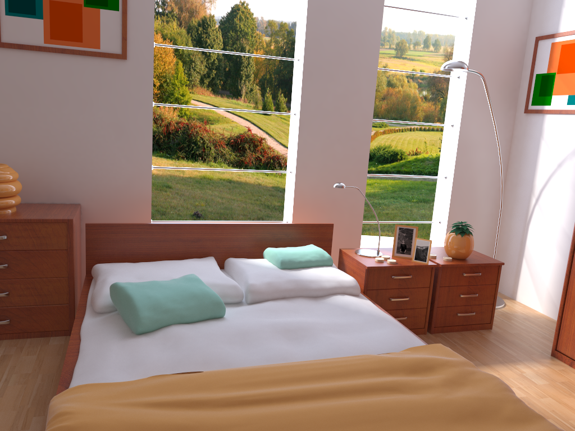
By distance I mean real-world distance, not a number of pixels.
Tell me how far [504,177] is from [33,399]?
3301mm

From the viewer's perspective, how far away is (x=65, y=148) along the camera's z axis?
2.77m

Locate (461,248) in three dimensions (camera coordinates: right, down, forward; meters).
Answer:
(1.02, 0.20, 2.91)

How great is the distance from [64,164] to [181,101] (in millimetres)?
2285

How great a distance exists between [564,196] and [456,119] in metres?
0.87

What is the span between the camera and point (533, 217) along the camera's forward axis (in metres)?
3.46

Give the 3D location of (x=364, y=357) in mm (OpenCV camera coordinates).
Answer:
(279, 517, 1810)

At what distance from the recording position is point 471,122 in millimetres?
3523

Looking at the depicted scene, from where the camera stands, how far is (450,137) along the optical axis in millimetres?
3607

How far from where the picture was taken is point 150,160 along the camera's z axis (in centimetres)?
292

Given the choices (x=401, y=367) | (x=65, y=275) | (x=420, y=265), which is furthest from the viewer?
(x=420, y=265)

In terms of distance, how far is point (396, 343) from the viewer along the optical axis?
201 centimetres

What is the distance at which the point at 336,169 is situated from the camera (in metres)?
3.28

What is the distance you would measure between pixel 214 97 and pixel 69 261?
9.49 feet

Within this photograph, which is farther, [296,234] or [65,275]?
[296,234]

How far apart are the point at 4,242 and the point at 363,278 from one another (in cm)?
182

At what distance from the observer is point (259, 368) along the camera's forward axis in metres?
1.69

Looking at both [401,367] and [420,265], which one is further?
[420,265]

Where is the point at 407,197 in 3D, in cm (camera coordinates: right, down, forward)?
(132, -20, 546)

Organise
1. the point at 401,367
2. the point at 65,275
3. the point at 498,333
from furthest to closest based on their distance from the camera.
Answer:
the point at 498,333
the point at 65,275
the point at 401,367

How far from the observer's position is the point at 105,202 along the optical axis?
2.89 m

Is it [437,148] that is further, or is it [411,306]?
[437,148]

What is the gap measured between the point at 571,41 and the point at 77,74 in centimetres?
300
